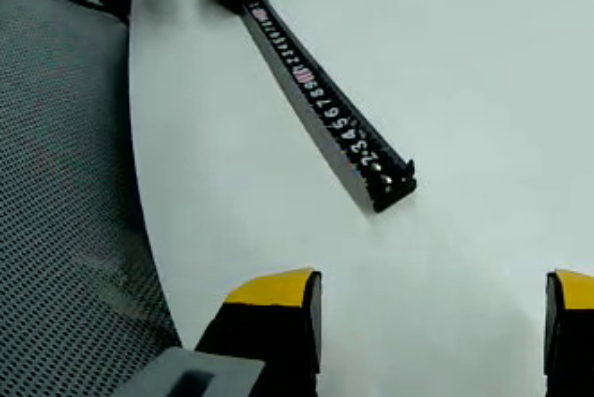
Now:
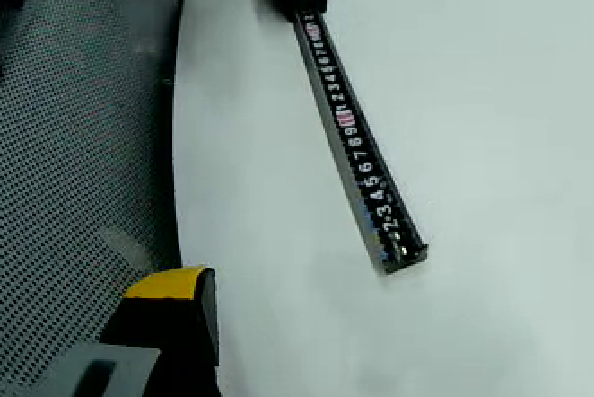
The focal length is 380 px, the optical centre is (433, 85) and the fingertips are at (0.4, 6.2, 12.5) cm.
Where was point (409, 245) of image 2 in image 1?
[393, 173]
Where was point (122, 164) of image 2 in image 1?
[85, 182]
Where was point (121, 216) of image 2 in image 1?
[86, 230]
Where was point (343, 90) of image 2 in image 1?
[298, 54]
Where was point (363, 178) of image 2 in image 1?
[331, 122]
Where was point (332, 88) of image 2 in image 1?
[286, 54]
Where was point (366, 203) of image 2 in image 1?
[340, 144]
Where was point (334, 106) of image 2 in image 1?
[291, 68]
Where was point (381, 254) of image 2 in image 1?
[366, 190]
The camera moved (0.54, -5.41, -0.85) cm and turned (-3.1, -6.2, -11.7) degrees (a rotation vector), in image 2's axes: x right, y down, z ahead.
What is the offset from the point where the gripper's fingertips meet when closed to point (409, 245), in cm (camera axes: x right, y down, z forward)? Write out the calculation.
In image 1: (393, 173)
Lens distortion: too large to triangulate
Depth: about 18.6 cm
Right of the camera: about -1.3 cm
Down from the camera: about 8.4 cm
From the fingertips = (right, down, depth) - fingertips = (-1.3, 8.4, 18.6) - (0.4, 6.2, 12.5) = (-1.7, 2.2, 6.1) cm
Between the fingers? no
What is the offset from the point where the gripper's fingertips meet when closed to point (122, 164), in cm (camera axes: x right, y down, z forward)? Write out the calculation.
In image 1: (85, 182)
Lens distortion: too large to triangulate
Depth: about 20.5 cm
Right of the camera: about -22.7 cm
Down from the camera: about 5.8 cm
From the fingertips = (right, down, depth) - fingertips = (-22.7, 5.8, 20.5) - (0.4, 6.2, 12.5) = (-23.1, -0.4, 8.0) cm
Between the fingers? no
